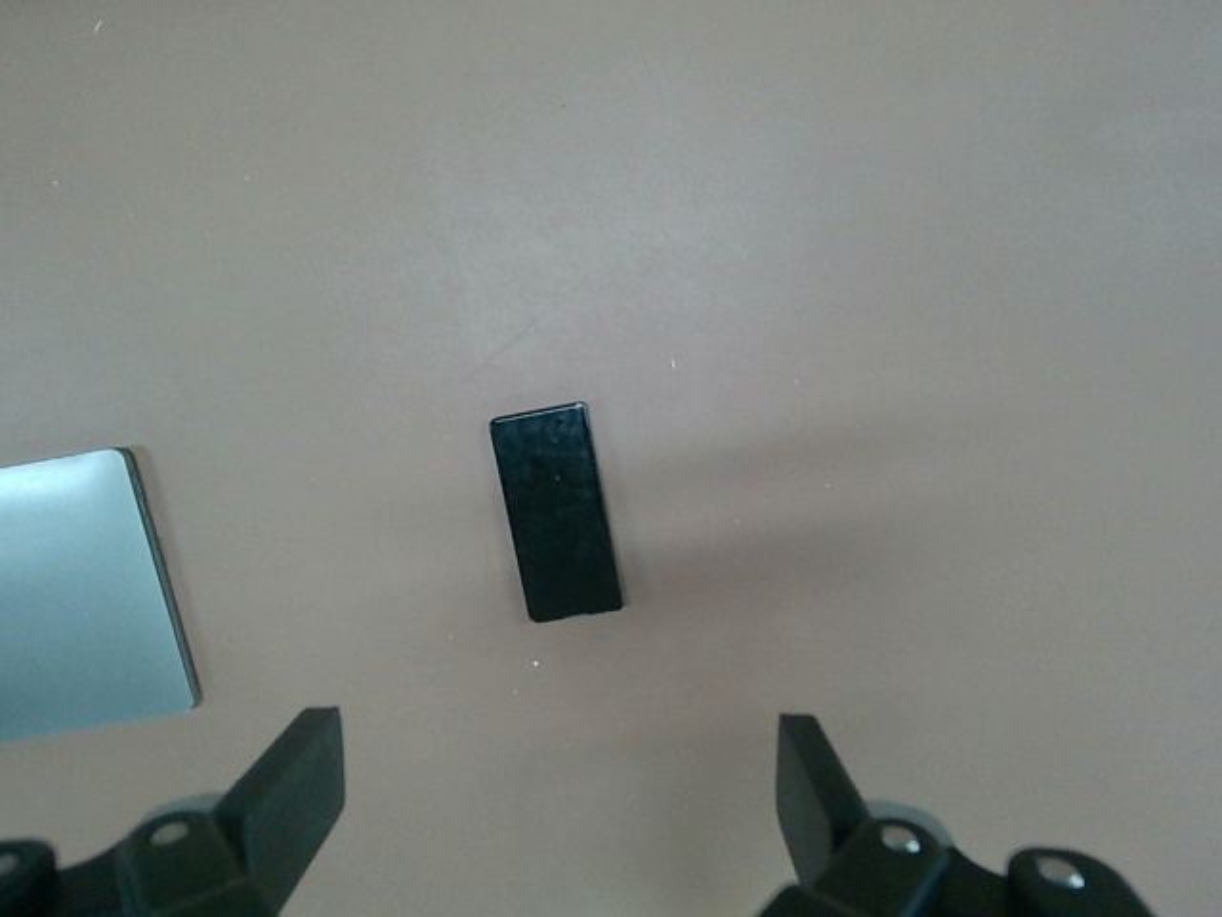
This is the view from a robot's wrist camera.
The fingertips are 15.4 in off the table.
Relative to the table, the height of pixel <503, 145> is 0.0 in.
